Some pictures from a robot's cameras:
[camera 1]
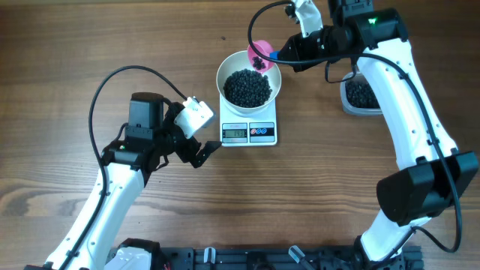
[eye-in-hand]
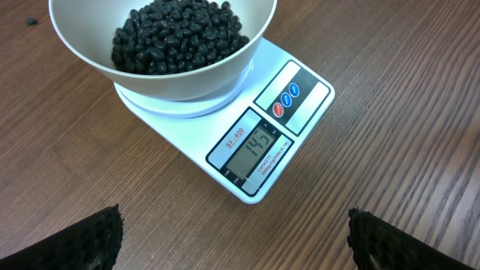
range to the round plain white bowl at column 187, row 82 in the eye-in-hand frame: 0.165 m
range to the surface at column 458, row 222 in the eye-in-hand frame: 0.230 m
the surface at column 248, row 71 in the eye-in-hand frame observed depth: 0.241 m
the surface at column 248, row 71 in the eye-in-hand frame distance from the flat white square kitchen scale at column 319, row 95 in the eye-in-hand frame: 0.077 m
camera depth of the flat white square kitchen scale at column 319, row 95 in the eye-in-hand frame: 0.251 m
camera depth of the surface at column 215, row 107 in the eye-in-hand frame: 0.226 m
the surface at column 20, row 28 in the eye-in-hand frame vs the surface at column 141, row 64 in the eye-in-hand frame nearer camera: the surface at column 141, row 64 in the eye-in-hand frame
